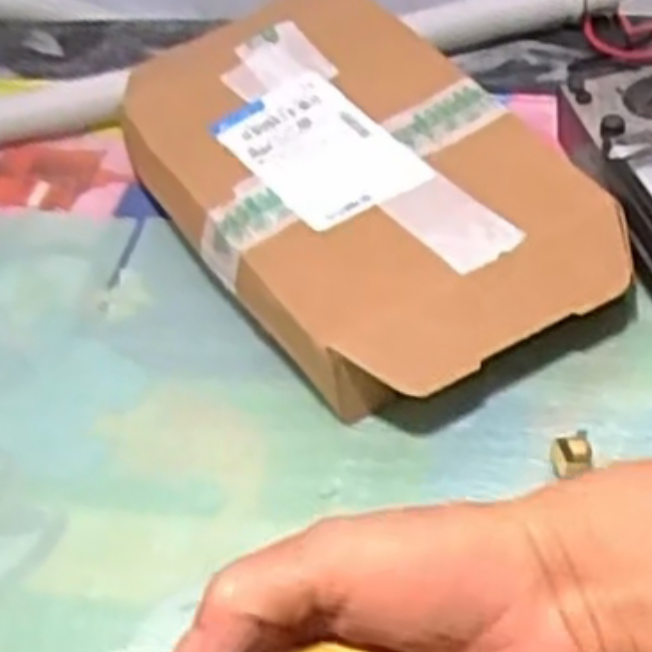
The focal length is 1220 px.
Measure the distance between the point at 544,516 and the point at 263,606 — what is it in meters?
0.08

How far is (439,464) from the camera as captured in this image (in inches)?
22.79

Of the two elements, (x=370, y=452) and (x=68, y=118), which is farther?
(x=68, y=118)

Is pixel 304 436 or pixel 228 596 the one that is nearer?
pixel 228 596

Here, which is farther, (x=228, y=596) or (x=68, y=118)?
(x=68, y=118)

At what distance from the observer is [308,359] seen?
0.61 m

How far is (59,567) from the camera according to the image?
0.57m

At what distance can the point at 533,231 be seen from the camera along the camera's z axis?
61.1cm

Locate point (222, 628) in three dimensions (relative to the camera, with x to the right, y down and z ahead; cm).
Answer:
(-2.7, 8.1, 32.9)

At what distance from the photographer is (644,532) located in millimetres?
335

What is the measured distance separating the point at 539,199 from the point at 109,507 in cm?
26.4

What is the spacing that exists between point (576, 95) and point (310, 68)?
16.1cm

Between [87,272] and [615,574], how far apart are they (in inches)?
17.68

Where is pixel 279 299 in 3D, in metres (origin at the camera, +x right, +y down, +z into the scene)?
(-0.023, -0.013, 0.608)

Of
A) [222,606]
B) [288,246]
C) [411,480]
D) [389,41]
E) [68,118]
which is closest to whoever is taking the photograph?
[222,606]

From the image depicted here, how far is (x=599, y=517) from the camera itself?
13.41 inches

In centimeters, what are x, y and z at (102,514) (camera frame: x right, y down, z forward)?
(-10.7, 9.0, 59.4)

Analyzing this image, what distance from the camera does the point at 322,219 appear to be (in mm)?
639

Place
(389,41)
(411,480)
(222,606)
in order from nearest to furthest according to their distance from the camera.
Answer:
(222,606) → (411,480) → (389,41)

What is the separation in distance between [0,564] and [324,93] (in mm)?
321

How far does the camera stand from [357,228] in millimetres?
629

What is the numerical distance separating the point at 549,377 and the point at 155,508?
20.6 cm

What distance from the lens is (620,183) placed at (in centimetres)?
64.1
